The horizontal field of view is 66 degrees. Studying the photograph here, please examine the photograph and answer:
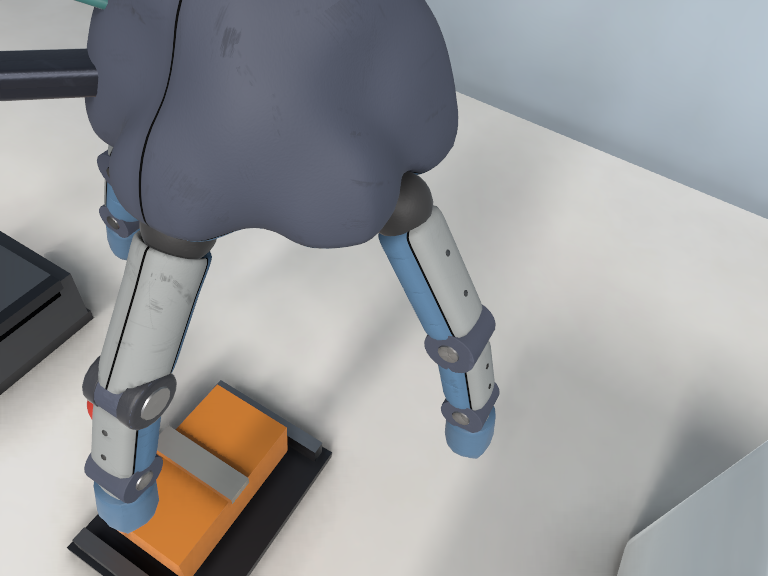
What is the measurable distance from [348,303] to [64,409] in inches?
7.18

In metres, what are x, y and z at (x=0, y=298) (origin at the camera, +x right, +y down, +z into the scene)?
(-0.209, 0.006, 0.319)

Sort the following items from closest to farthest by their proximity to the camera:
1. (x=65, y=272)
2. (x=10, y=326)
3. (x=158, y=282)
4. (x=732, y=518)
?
(x=158, y=282), (x=732, y=518), (x=10, y=326), (x=65, y=272)

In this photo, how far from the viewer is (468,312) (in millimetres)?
178

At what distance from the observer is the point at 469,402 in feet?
0.651

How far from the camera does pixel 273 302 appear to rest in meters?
0.398

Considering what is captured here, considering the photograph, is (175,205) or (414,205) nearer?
(175,205)

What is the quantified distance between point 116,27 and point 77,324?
0.909 ft

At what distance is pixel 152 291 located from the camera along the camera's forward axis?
0.482 feet

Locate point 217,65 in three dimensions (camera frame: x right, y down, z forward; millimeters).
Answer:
(-33, -45, 118)

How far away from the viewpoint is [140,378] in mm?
155

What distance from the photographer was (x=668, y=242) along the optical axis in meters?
0.484

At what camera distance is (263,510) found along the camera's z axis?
0.304 meters

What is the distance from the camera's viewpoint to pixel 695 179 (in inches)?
24.87

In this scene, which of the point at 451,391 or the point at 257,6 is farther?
the point at 451,391

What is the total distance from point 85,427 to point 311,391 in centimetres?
12.7

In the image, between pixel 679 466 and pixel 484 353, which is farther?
pixel 679 466

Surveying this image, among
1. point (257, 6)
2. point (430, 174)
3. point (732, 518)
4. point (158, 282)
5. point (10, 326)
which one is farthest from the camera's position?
point (430, 174)

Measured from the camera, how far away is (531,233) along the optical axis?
0.472 meters

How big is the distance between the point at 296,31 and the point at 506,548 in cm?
28.3

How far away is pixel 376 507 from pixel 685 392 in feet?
0.729

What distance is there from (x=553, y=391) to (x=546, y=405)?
0.012 metres

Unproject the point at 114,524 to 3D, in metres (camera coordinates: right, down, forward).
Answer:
(-0.086, 0.076, 0.188)
